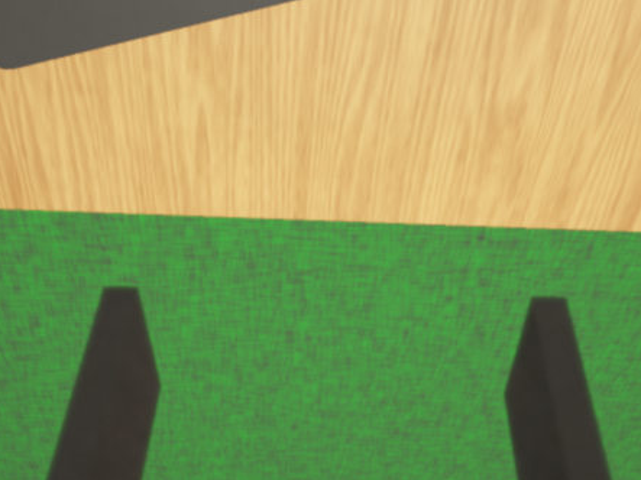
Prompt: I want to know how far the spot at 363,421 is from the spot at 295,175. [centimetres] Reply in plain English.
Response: Between the spot at 363,421 and the spot at 295,175, the distance is 167.3 cm.

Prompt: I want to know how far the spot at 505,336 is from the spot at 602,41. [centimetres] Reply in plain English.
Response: Between the spot at 505,336 and the spot at 602,41, the distance is 149.1 cm.

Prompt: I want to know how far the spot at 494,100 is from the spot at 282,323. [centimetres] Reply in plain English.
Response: Between the spot at 494,100 and the spot at 282,323, the distance is 139.4 cm.

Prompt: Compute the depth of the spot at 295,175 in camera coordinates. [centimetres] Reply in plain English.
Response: The spot at 295,175 has a depth from the camera of 48.6 cm.

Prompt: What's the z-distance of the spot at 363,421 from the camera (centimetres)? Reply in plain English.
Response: In camera coordinates, the spot at 363,421 has a depth of 207.5 cm.

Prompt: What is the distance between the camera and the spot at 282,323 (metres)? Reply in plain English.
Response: The z-distance from the camera to the spot at 282,323 is 1.808 m.

